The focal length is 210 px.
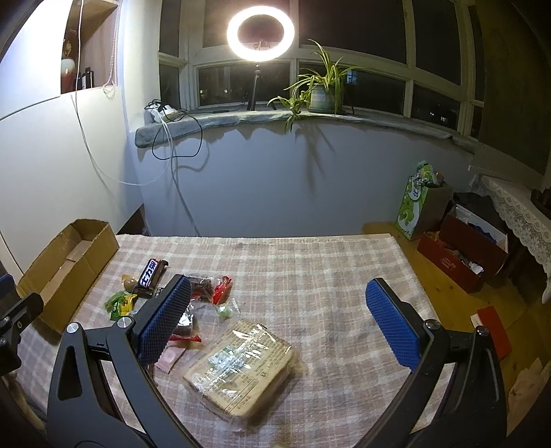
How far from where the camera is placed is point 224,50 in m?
1.049

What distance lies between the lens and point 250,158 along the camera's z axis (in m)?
0.726

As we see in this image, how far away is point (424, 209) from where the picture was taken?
0.680 meters

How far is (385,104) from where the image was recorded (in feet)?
4.169

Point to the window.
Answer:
(344, 41)

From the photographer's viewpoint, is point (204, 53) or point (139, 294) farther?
point (204, 53)

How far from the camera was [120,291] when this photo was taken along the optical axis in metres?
0.273

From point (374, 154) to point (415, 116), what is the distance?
1.089 m

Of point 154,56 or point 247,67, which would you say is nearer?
point 154,56

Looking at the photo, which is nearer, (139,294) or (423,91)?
(139,294)

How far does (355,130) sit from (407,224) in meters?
0.444

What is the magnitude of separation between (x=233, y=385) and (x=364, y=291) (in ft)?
0.767

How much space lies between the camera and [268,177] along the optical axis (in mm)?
765

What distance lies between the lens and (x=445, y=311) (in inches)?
18.88

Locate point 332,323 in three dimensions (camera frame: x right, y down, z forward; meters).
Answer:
(0.075, 0.141, 0.253)

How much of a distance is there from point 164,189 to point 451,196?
1262 mm

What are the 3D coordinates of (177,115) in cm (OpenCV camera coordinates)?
(-40.0, -41.7, 71.9)

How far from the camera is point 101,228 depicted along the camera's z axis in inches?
13.95
